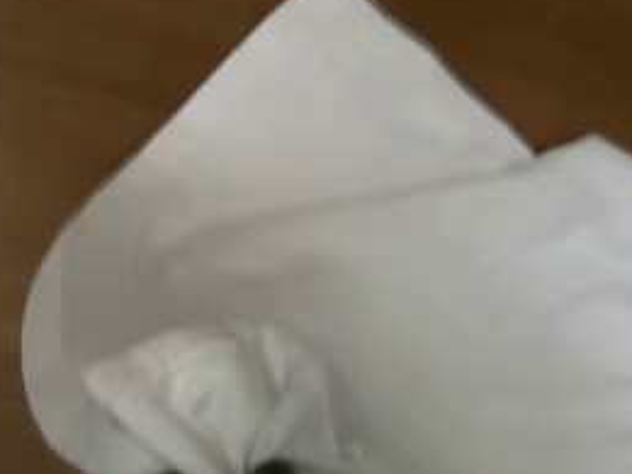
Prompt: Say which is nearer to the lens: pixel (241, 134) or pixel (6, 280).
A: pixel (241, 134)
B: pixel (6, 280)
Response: B

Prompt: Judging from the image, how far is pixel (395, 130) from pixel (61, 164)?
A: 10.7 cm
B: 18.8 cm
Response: B

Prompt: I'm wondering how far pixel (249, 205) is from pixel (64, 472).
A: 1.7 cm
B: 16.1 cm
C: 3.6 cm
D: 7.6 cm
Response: B

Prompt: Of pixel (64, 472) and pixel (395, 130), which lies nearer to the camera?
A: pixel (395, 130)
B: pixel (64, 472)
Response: B

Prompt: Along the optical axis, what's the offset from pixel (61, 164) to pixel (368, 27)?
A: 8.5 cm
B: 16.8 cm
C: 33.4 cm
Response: A

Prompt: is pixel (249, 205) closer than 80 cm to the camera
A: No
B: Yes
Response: B

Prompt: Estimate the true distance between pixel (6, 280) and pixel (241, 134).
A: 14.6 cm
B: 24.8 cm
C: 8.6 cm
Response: A

